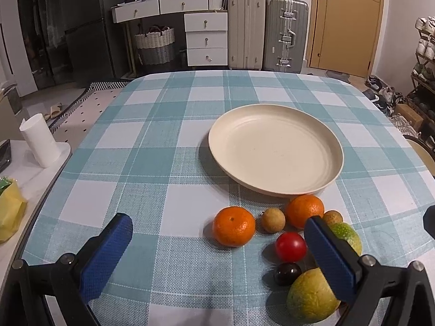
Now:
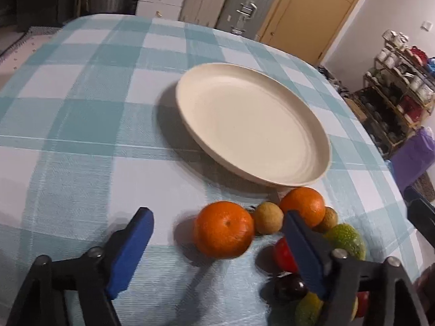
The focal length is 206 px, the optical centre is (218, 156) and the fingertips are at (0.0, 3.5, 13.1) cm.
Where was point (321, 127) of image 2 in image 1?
[337, 142]
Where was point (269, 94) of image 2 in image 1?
[291, 122]
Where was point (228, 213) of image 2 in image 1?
[233, 213]
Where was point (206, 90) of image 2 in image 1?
[233, 130]
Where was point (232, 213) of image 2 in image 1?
[236, 213]
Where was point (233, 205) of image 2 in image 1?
[238, 208]
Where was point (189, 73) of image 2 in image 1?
[220, 120]
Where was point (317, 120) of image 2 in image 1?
[333, 137]
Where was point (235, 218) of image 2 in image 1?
[238, 217]
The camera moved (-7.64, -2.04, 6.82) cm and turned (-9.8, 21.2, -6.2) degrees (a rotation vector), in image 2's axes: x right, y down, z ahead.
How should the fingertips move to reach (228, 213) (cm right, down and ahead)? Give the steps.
Same point in image 1: (233, 213)
Lens distortion: small
With the camera's turn undone = (233, 213) rotated by (9.8, -21.2, 6.2) degrees = (151, 175)
Disparity in x = 151 - 228 = -77 px
Pixels from centre = 151 - 218 = -67 px
Depth = (focal length · move right - pixels from centre · move ahead) / disparity = (206 · (-7.64) - (-67) · 6.82) / (-77) = (-1573.84 - (-456.94)) / (-77) = -1116.9 / (-77) = 14.5 cm
Right of the camera = (x - centre x) · depth / focal length = (228 - 218) · 14.5 / 206 = 0.7 cm
Down from the camera = (y - centre y) · depth / focal length = (213 - 156) · 14.5 / 206 = 4.0 cm
Offset = (right, down, depth) - fingertips = (0.7, 4.0, 14.5) - (0.0, 3.5, 13.1) = (0.7, 0.5, 1.4) cm
Would closing now pinch that exact spot? maybe
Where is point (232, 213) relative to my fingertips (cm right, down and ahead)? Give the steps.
Same point in image 1: (236, 213)
Lens distortion: small
With the camera's turn undone = (236, 213) rotated by (9.8, -21.2, 6.2) degrees = (154, 175)
Disparity in x = 154 - 232 = -78 px
Pixels from centre = 154 - 218 = -64 px
Depth = (focal length · move right - pixels from centre · move ahead) / disparity = (206 · (-7.64) - (-64) · 6.82) / (-78) = (-1573.84 - (-436.48)) / (-78) = -1137.36 / (-78) = 14.6 cm
Right of the camera ≈ 1.0 cm
Down from the camera ≈ 4.2 cm
Offset = (right, down, depth) - fingertips = (1.0, 4.2, 14.6) - (0.0, 3.5, 13.1) = (1.0, 0.7, 1.5) cm
Would closing now pinch that exact spot? maybe
